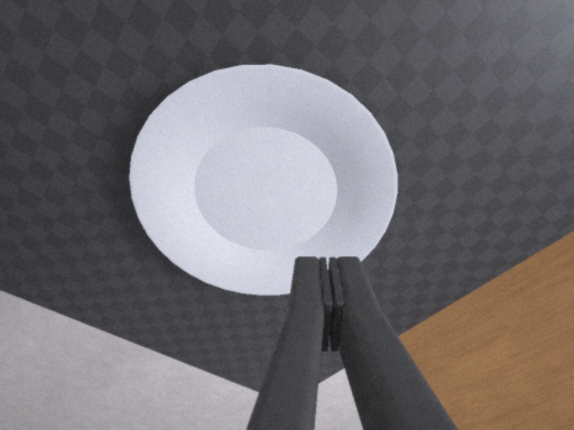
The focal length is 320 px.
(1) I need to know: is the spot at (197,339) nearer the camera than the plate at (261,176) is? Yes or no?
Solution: no
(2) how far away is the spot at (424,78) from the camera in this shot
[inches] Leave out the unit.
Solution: 8.9
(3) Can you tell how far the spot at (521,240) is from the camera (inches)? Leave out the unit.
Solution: 12.2
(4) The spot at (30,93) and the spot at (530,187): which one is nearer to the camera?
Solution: spot at (30,93)
